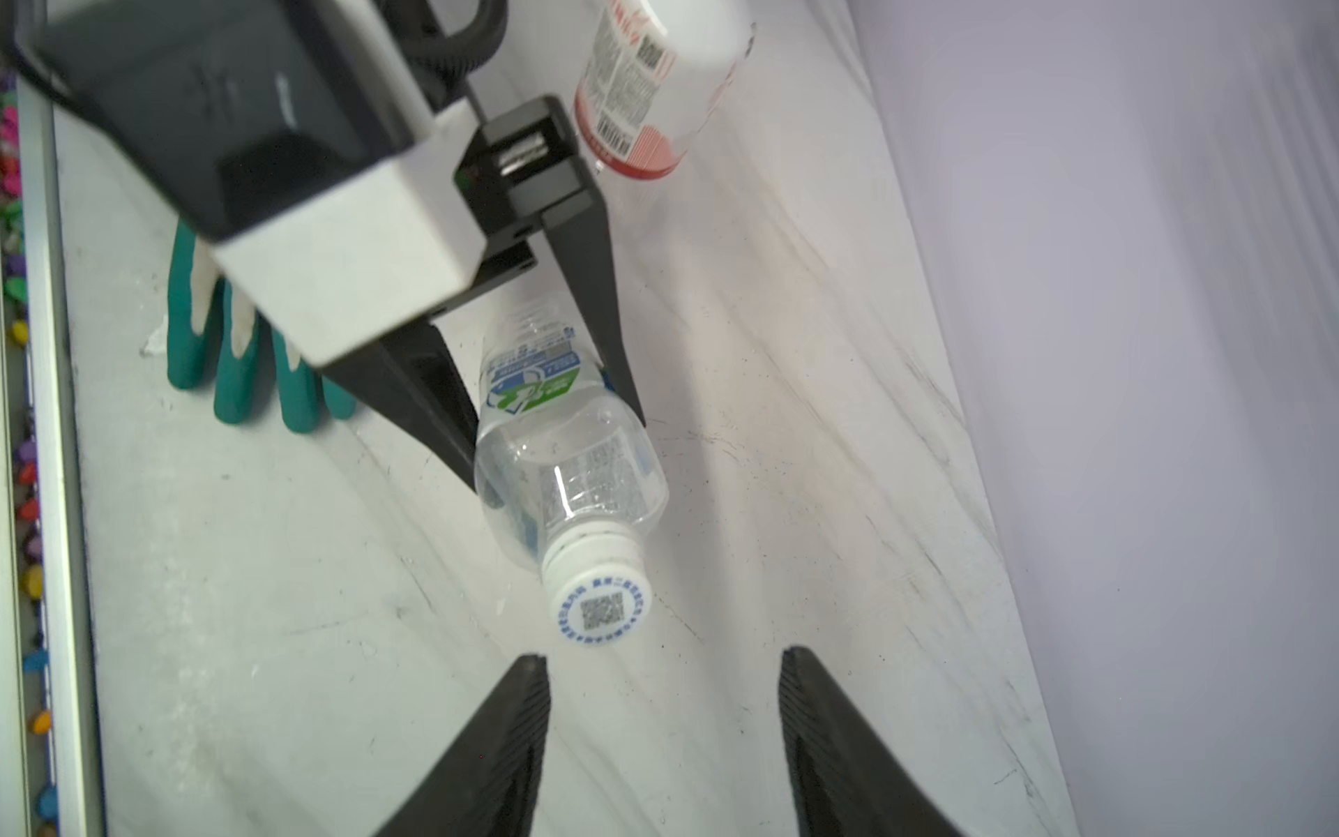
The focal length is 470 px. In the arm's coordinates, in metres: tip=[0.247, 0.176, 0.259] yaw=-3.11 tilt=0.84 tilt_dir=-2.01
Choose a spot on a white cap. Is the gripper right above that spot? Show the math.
White cap: at (601, 605)
Going straight down, the gripper lands at: (601, 642)
Error right in the image: about -0.003 m
Error up in the image: about 0.009 m
Image right, in the arm's axes = (cos(yaw), sin(yaw)) = (cos(-3.11), sin(-3.11)) = (-1.000, -0.032)
Image up, in the arm's axes = (-sin(yaw), cos(yaw)) = (0.032, -1.000)
Move = error right * image right + error up * image up = -0.003 * (-1.000, -0.032) + 0.009 * (0.032, -1.000) = (0.003, -0.009) m
Target = tip + move = (0.247, 0.176) + (0.003, -0.009) = (0.250, 0.167) m
Length of the move = sqrt(0.003^2 + (-0.009)^2) = 0.009 m
Lined up (within 0.02 m)? 0.009 < 0.02, so yes
